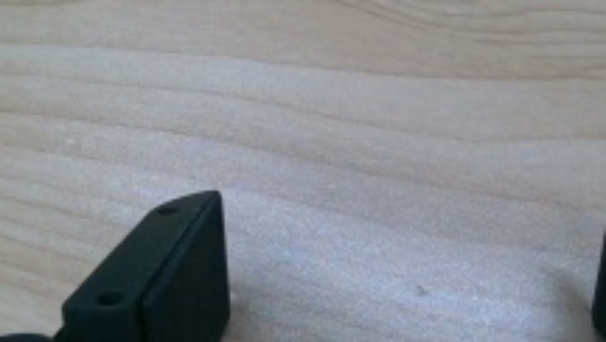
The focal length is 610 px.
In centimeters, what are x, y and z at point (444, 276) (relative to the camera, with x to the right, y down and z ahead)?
(2.5, 1.9, 10.6)

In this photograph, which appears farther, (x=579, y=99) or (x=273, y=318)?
(x=579, y=99)

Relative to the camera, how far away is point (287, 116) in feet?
0.420

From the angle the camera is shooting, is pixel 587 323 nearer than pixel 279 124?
Yes

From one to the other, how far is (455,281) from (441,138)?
0.102ft

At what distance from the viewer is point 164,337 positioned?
0.224 feet

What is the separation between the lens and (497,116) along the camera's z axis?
0.124 meters

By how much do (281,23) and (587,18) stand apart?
7.0cm

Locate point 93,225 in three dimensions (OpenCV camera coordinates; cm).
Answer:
(-3.9, 1.0, 11.8)

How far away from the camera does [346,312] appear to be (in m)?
0.104

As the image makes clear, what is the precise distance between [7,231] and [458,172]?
8.6cm

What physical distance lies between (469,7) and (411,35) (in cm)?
1.7

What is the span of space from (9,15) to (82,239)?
65 millimetres

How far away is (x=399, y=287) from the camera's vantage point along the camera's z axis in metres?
0.106

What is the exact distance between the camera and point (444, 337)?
3.94 inches

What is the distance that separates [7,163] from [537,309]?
0.105 meters

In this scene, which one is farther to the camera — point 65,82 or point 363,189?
point 65,82

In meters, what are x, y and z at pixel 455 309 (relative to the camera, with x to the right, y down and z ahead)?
(0.027, 0.024, 0.103)

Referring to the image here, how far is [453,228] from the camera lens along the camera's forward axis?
0.364 ft

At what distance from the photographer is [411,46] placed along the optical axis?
0.136m

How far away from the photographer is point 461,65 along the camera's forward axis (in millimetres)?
132
